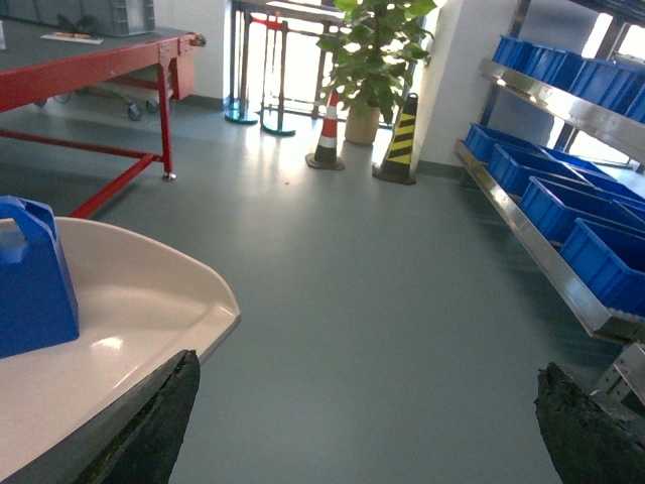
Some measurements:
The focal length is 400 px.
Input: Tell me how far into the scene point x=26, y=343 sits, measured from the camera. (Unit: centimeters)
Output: 24.9 centimeters
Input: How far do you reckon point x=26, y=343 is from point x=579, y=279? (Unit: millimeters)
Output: 1751 millimeters
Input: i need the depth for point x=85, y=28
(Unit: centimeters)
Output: 195.2 centimeters
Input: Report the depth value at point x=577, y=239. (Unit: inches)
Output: 65.5 inches
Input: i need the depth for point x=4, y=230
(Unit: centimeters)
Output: 23.0 centimeters
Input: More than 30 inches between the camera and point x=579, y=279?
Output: yes
